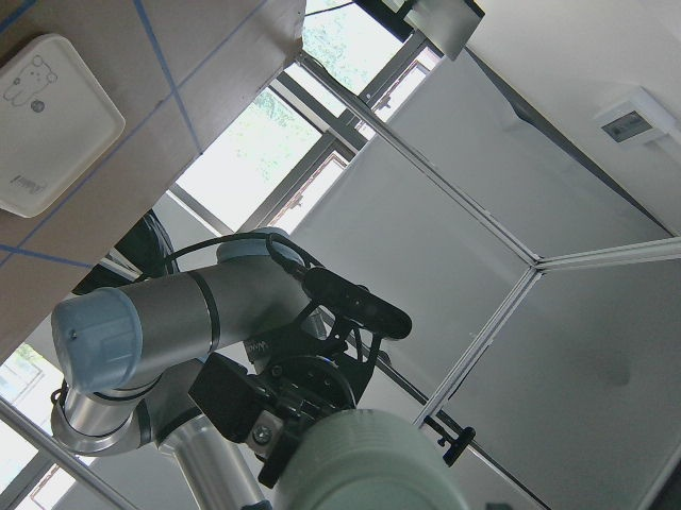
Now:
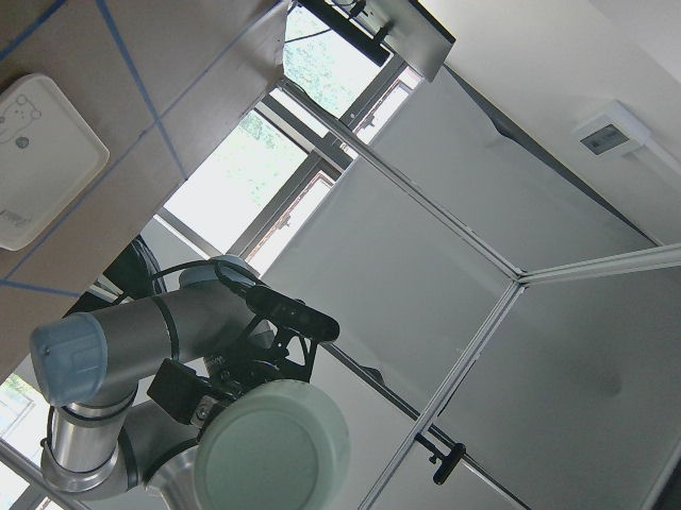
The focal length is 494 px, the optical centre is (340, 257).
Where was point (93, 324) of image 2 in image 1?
moved
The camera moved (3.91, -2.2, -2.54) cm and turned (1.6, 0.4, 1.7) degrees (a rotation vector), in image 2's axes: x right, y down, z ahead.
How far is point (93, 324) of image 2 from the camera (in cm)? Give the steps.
Match in image 1: it moved, so can't triangulate
Depth ≈ 45.0 cm
